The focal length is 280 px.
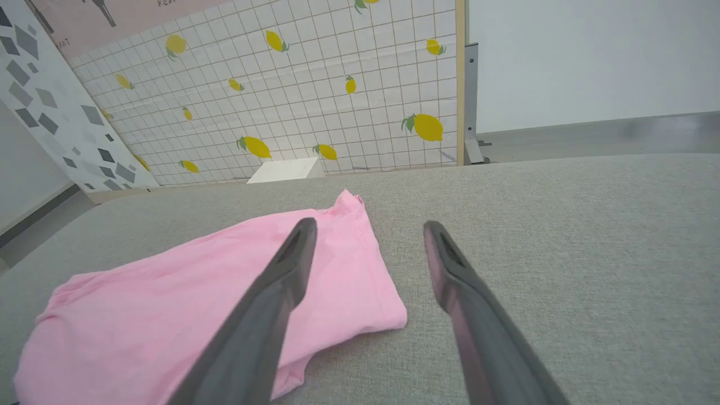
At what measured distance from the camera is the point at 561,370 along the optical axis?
15.6 cm

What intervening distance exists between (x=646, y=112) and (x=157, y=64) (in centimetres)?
151.1

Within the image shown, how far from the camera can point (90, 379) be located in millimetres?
182

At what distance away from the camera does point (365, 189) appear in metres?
0.350

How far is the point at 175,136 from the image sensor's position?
1009mm

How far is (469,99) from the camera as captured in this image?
2.886 feet

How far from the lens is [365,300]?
20.2 centimetres

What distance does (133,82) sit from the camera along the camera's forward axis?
0.892 meters

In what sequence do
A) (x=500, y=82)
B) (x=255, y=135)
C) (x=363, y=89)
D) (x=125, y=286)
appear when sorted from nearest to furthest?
(x=125, y=286)
(x=363, y=89)
(x=500, y=82)
(x=255, y=135)

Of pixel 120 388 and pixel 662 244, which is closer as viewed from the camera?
pixel 120 388

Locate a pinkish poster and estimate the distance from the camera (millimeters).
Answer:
[112,17], 768 millimeters

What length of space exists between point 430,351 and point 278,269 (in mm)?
142

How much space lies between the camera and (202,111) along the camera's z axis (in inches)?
36.11

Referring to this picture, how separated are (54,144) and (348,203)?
5.241 feet

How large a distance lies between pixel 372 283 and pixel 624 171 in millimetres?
293

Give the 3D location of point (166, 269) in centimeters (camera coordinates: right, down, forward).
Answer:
(-18.6, 6.5, 26.1)

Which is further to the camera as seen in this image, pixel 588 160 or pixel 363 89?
pixel 363 89

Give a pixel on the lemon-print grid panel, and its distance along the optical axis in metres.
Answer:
(338, 102), 0.813 metres

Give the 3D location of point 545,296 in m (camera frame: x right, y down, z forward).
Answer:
(0.128, 0.066, 0.192)
